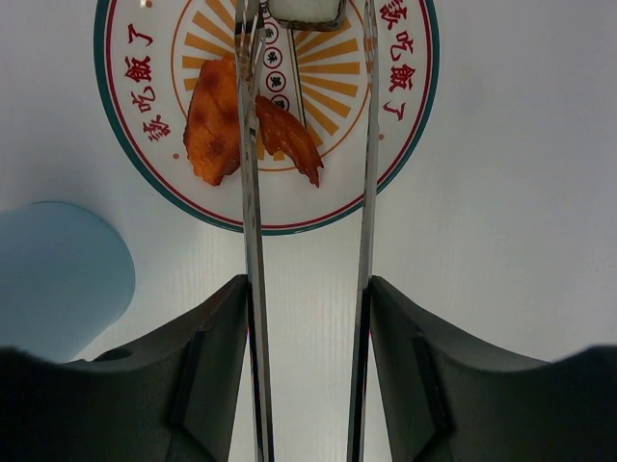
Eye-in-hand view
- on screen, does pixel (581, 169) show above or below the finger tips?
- Above.
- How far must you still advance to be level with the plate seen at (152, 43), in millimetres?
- 155 millimeters.
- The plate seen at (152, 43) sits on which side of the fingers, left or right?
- Left.
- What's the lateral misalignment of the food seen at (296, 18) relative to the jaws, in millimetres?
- Left by 6 millimeters.
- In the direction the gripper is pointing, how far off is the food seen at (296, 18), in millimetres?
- 144 millimeters.
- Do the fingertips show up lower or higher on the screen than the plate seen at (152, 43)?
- Lower.
